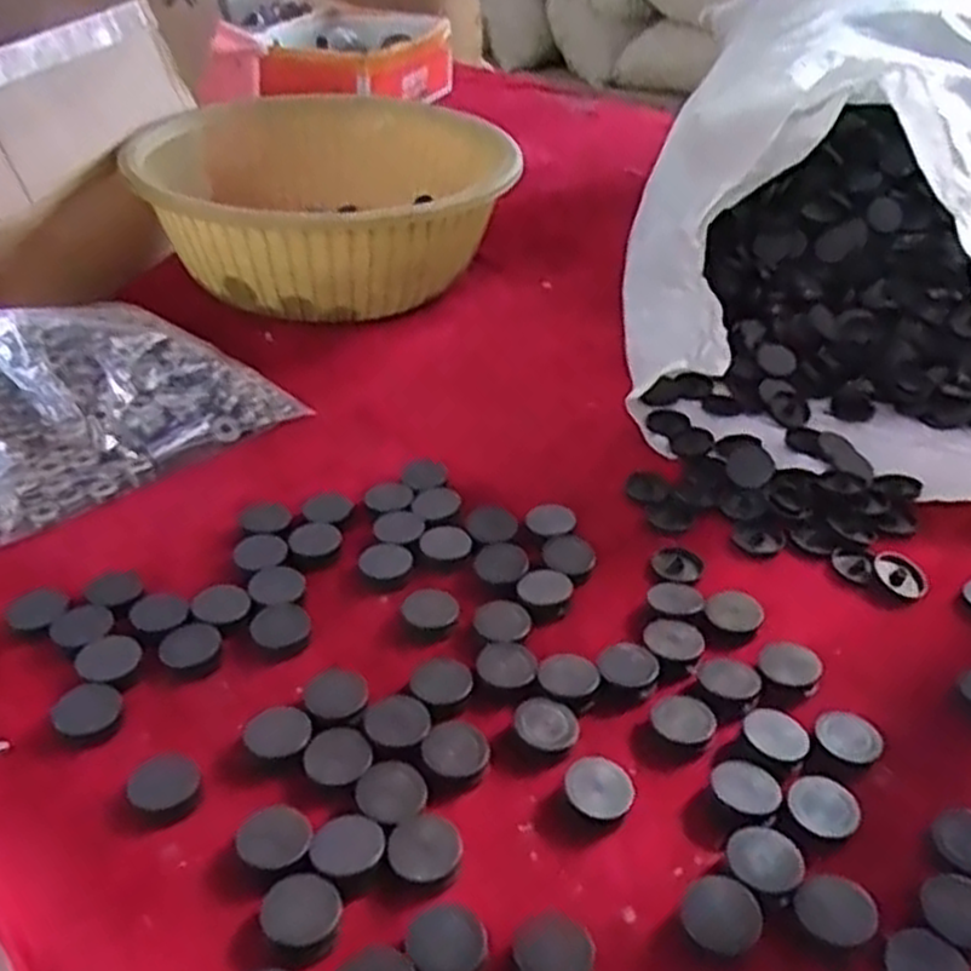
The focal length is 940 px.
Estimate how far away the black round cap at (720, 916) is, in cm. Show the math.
Endpoints: (679, 916), (762, 916)
True size ≈ 3.6 cm
Size in the image = 762 − 679 = 83 px
Distance = focal length × true size / size in the image = 940 × 3.6 / 83 = 40.8 cm
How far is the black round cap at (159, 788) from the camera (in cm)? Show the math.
Endpoints: (124, 789), (201, 788)
True size ≈ 3.7 cm
Size in the image = √((201 − 124)² + (789 − 788)²) = 77 px
Distance = focal length × true size / size in the image = 940 × 3.7 / 77 = 45.2 cm
